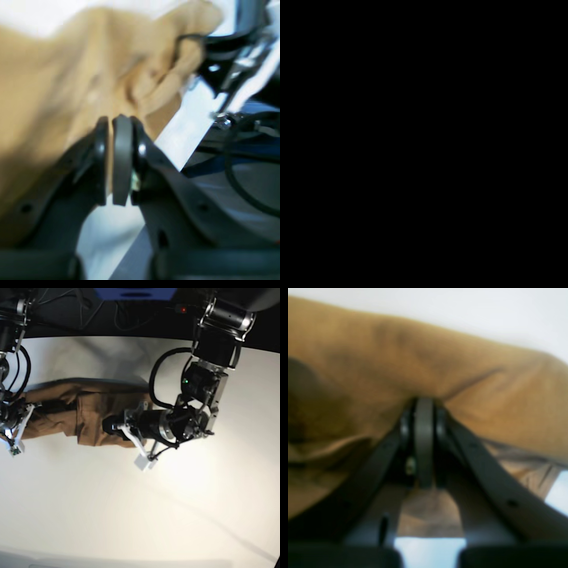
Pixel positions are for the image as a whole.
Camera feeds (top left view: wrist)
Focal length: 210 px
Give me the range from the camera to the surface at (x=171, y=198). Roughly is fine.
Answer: 3 inches.
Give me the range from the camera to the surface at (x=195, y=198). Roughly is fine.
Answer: 3 inches.
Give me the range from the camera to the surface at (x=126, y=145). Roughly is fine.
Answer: 4 inches.
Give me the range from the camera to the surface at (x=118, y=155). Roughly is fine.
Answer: 4 inches.
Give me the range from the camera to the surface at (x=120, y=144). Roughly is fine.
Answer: 4 inches.
